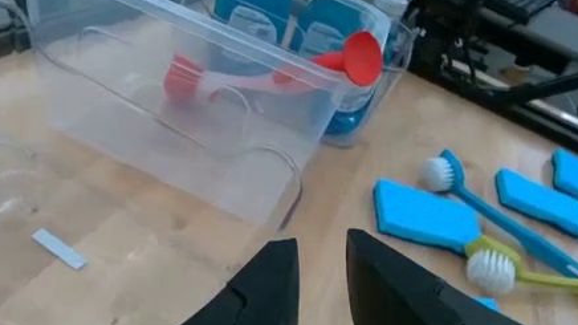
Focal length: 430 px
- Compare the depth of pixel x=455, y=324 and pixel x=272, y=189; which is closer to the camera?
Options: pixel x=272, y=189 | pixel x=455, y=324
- pixel x=455, y=324
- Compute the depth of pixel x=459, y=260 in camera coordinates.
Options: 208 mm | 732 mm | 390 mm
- 390 mm
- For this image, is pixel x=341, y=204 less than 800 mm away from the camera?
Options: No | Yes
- Yes
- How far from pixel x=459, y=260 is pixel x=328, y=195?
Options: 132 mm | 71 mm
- 132 mm
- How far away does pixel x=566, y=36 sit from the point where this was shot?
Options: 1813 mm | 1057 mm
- 1057 mm
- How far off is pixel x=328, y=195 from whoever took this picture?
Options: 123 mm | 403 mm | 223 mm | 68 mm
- 403 mm
